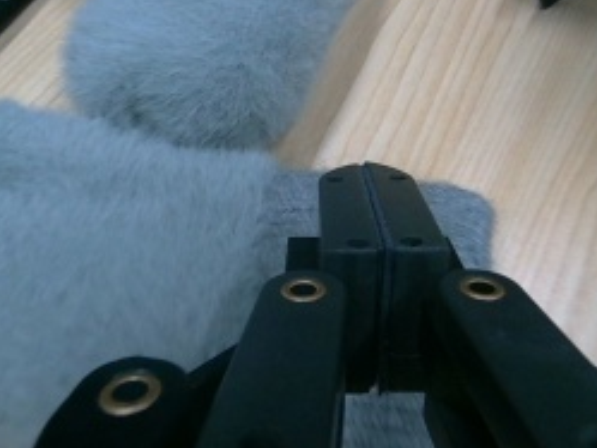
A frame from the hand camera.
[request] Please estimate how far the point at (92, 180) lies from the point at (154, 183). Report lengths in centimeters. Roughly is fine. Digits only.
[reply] 2
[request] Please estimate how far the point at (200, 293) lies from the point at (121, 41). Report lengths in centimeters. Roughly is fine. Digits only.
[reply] 8
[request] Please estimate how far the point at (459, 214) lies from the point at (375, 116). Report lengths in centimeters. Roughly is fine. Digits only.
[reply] 5
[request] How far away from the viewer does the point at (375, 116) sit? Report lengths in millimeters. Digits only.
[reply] 180
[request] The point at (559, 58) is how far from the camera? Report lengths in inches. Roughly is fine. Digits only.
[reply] 8
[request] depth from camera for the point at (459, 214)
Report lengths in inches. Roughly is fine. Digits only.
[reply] 6
